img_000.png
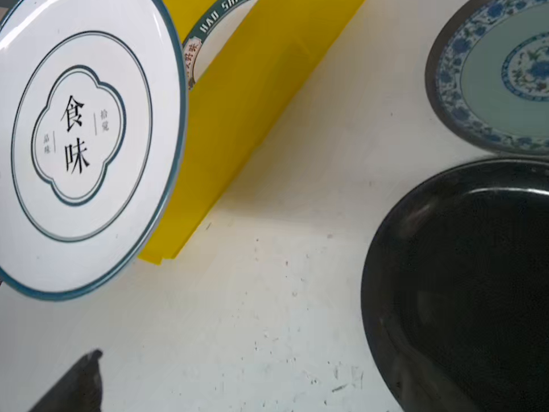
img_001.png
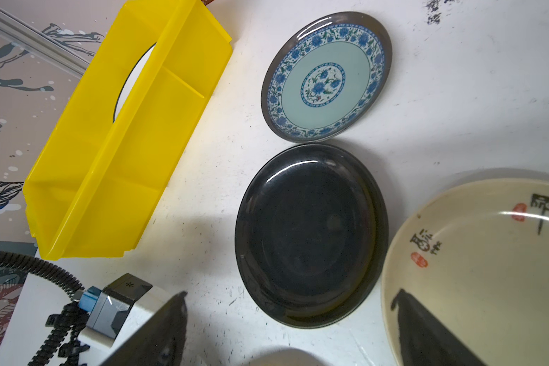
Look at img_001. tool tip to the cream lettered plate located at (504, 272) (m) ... 0.149
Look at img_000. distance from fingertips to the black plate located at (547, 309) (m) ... 0.182
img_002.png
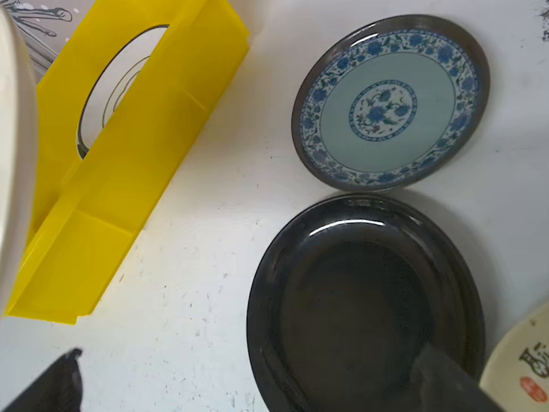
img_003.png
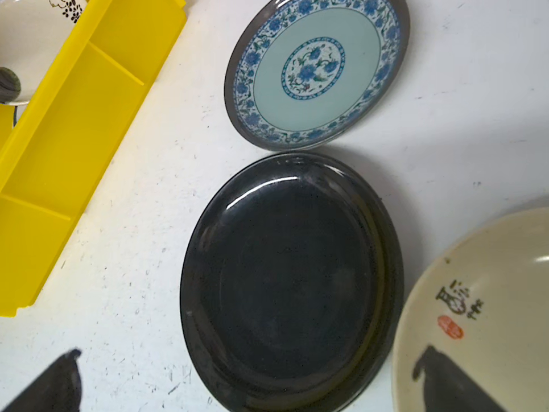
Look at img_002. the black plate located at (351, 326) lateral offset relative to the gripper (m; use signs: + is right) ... 0.064
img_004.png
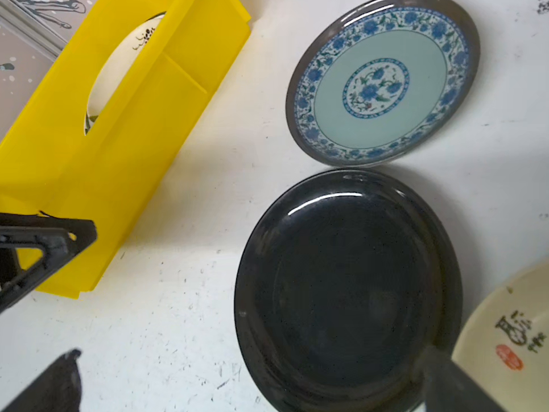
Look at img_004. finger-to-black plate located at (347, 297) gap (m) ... 0.167
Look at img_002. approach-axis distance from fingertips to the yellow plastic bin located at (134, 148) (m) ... 0.276
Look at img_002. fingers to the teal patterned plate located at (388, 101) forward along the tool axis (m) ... 0.235
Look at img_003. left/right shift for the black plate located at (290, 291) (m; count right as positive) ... 0.023
